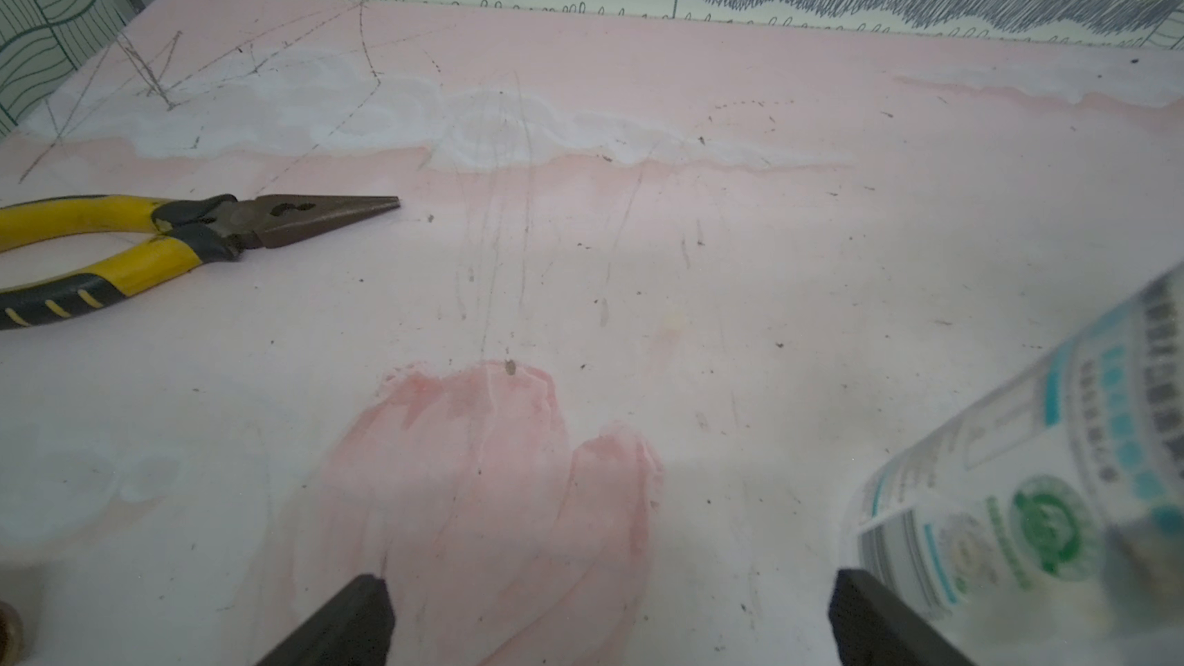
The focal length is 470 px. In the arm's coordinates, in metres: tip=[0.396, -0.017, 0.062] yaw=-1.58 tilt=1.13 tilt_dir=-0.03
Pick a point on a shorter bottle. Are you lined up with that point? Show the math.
Shorter bottle: at (1104, 469)
Going straight down, the gripper lands at: (604, 632)
Error right in the picture ≈ 0.076 m
Error up in the picture ≈ 0.010 m
Picture right, in the arm's axes = (cos(yaw), sin(yaw)) = (cos(-1.58), sin(-1.58)) = (-0.009, -1.000)
Picture up, in the arm's axes = (-sin(yaw), cos(yaw)) = (1.000, -0.009)
Move = error right × picture right + error up × picture up = 0.076 × (-0.009, -1.000) + 0.010 × (1.000, -0.009) = (0.009, -0.076) m
Goal = tip + move = (0.396, -0.017) + (0.009, -0.076) = (0.405, -0.093) m
Distance to move = √(0.009² + (-0.076)²) = 0.077 m
Lined up (within 0.02 m)? 0.077 ≥ 0.02, so no
